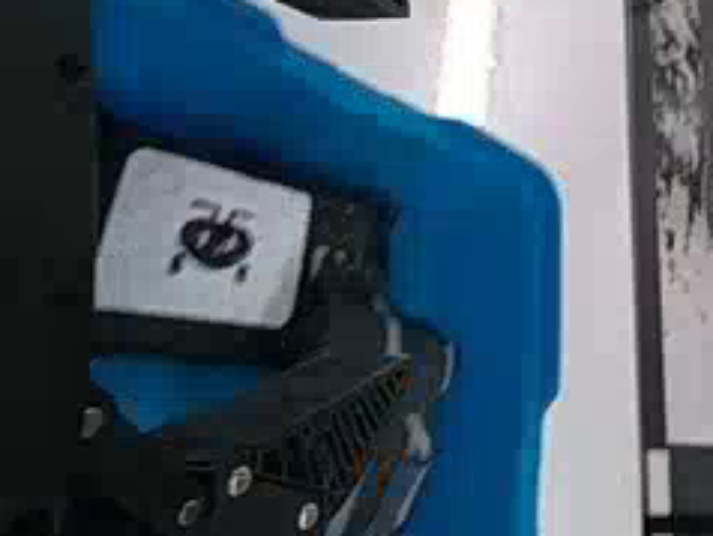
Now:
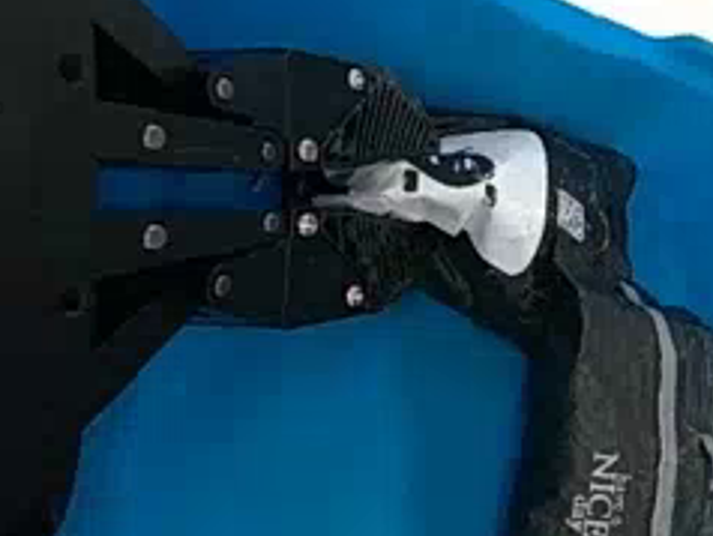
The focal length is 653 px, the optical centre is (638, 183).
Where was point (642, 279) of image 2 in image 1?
[399, 295]
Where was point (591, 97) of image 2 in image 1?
[367, 146]
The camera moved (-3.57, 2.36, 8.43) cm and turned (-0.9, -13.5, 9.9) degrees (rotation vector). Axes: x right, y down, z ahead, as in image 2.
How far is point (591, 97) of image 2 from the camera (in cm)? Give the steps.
In image 1: (367, 146)
Lens distortion: small
Without the rotation = (367, 146) rotated by (0.9, 13.5, -9.9) degrees = (530, 170)
Parallax in y = 170 - 97 = 73 px
Pixels from centre = 170 - 183 = -13 px
Depth = (focal length * move down - pixels from centre * move ahead) / parallax = (653 * 2.36 - (-13) * 8.43) / 73 = (1541.08 - (-109.59)) / 73 = 1650.67 / 73 = 22.6 cm
